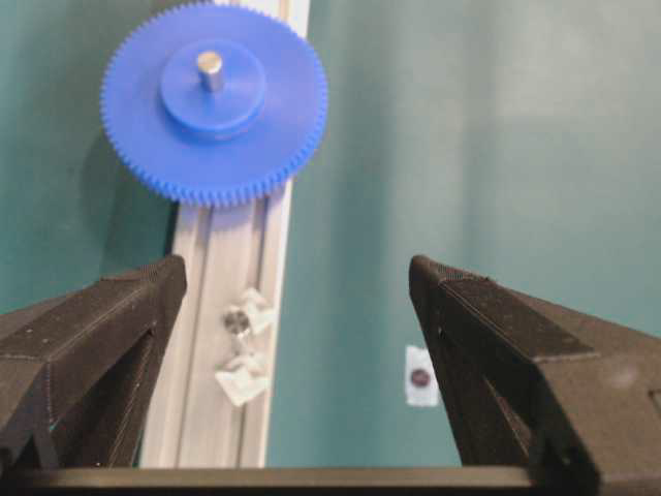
Which would the camera see as farther away: the surface at [453, 224] or the surface at [152, 171]? -> surface at [453, 224]
I'm checking: the surface at [353, 149] further than 860 mm from the camera? -> nope
Estimate the camera's range to the surface at [207, 53]. Use millimeters. Just the number. -> 328
distance from camera to the surface at [511, 207] (millimeters)? Just the number. -> 401
At what distance from the camera does the surface at [73, 69] appear (millimeters)? Just the number. -> 420
How far away does the surface at [399, 171] sit from the point where this was shot (millimeters)? Just the number. -> 405
